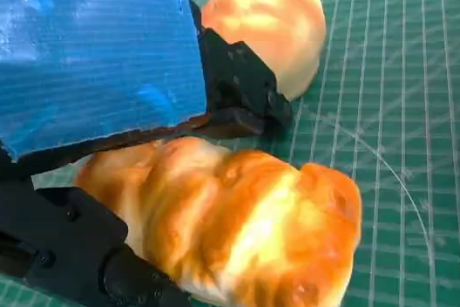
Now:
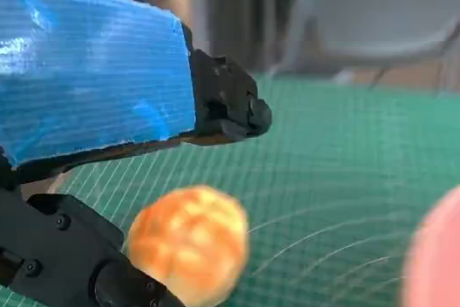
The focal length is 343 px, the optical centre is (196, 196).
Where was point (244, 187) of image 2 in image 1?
hidden
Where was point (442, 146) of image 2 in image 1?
out of view
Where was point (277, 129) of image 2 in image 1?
out of view
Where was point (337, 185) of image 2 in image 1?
out of view
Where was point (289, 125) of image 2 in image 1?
out of view
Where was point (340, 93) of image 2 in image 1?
out of view
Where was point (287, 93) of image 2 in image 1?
out of view
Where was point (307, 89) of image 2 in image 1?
out of view
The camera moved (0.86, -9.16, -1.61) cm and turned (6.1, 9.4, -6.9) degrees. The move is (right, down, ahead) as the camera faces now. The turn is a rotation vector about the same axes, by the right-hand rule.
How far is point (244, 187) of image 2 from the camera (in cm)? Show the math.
Same point in image 1: hidden, so can't triangulate
Estimated depth ≈ 26.9 cm
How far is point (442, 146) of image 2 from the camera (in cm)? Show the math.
Same point in image 1: out of view, so can't triangulate
Estimated depth ≈ 28.0 cm
